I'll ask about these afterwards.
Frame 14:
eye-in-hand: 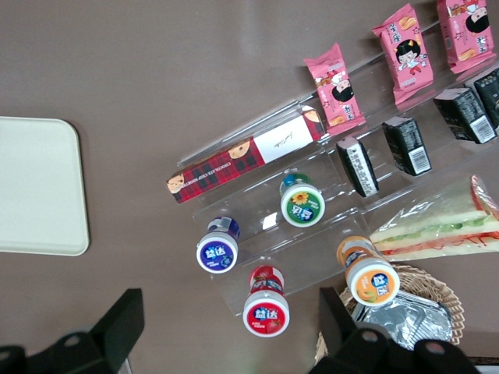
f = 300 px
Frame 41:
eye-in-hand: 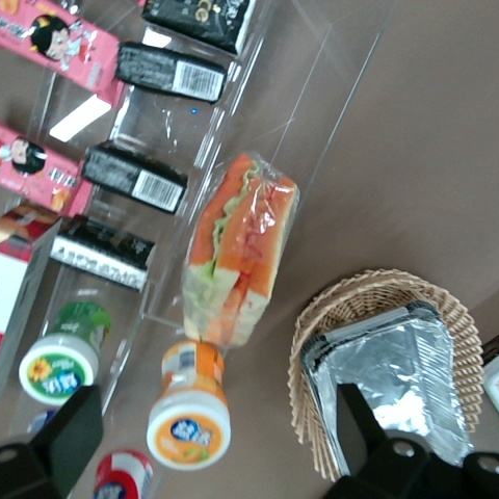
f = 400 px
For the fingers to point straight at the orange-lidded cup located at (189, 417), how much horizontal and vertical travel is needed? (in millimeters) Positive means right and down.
-29, +66
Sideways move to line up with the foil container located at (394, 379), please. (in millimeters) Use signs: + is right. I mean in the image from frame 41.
+187
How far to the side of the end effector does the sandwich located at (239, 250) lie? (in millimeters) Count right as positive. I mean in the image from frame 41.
+5
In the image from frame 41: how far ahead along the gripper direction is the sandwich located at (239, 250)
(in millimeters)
61
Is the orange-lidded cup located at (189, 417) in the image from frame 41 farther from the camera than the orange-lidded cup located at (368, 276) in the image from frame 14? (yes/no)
no
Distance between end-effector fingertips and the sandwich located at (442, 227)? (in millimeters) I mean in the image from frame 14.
273
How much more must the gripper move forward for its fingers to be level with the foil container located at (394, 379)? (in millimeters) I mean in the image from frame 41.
316
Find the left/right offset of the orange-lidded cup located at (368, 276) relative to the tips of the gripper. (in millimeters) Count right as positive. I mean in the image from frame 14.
+137
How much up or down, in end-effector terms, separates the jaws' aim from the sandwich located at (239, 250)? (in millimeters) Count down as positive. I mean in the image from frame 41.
-45
